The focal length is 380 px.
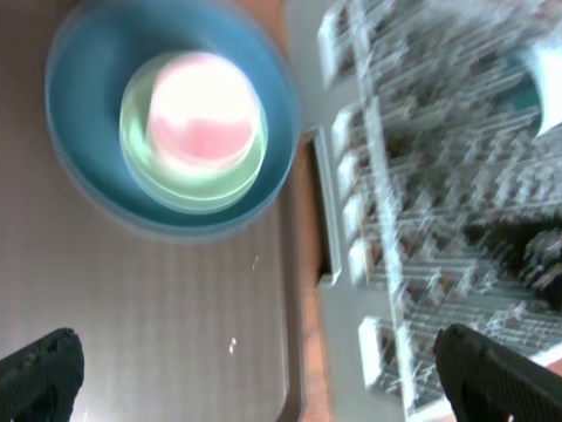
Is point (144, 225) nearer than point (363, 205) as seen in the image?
Yes

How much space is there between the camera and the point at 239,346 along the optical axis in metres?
0.351

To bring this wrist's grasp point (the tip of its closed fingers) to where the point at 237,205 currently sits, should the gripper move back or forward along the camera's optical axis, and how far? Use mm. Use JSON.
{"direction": "forward", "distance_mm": 233}

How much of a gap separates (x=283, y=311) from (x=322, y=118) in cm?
19.2

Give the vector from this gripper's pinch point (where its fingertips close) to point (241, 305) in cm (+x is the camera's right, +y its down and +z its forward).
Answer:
(-3.0, 5.5, 26.1)

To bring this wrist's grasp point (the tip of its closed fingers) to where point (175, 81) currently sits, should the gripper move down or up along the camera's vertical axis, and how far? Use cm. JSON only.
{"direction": "up", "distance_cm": 12.9}

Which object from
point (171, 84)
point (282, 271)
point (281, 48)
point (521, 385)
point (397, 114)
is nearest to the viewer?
point (521, 385)

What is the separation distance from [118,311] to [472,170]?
1.521ft

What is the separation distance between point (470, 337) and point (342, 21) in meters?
0.338

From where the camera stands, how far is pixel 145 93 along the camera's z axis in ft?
0.921

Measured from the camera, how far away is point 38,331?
0.892ft

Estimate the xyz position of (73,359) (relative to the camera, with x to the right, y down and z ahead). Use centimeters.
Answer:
(-5.1, 3.6, 8.9)

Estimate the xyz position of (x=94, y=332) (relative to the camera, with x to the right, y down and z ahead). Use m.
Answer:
(-0.148, 0.096, 0.291)

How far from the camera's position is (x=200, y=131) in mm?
287

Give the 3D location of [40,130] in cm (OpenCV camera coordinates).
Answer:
(-19.0, -6.3, 28.7)

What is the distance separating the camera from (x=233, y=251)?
35.8 cm

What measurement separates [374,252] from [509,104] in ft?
1.065

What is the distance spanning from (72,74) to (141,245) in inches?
5.66

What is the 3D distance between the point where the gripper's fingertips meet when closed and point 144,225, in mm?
219

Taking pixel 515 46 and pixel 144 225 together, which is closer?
pixel 144 225

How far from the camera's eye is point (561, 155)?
1.998 feet

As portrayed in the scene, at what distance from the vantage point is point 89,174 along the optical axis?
28.1 centimetres

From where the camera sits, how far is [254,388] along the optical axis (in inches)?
13.93

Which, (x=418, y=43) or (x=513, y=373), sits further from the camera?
(x=418, y=43)

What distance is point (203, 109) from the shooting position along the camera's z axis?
0.938ft

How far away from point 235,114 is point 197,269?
14.1 centimetres

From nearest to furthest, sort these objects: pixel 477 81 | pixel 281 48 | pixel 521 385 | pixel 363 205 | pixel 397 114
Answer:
pixel 521 385 → pixel 363 205 → pixel 281 48 → pixel 397 114 → pixel 477 81
